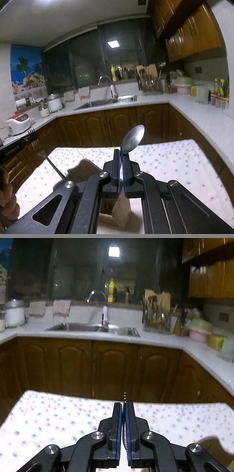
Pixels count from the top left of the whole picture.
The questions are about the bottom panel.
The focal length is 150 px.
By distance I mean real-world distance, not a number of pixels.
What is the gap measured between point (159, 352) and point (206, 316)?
1.018 meters

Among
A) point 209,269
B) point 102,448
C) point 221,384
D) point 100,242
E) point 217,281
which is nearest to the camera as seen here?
point 102,448

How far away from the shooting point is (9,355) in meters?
1.033

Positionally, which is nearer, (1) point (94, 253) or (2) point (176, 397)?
(2) point (176, 397)

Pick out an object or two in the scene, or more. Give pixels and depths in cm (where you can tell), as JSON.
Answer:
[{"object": "white dotted cloth", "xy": [51, 427], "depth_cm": 33.4}, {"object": "sink", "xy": [92, 329]}, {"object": "utensil rack", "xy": [157, 315], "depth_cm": 140.6}]

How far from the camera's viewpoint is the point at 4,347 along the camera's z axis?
96.8 cm

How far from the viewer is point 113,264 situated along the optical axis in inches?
62.63

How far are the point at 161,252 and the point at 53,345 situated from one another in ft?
5.442

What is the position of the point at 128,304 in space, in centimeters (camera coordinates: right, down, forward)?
(11.5, -54.2, 156.7)

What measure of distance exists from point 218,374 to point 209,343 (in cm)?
72.3

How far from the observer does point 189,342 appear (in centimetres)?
130.9

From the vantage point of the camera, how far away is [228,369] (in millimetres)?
735

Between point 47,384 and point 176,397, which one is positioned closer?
point 176,397

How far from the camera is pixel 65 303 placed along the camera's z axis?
154.3 centimetres

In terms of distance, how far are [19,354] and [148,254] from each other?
1810mm

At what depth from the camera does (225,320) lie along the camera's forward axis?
1.244 meters

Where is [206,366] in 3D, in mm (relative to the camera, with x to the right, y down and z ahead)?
(519, 59, 766)

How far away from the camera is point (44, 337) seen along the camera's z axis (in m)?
1.127
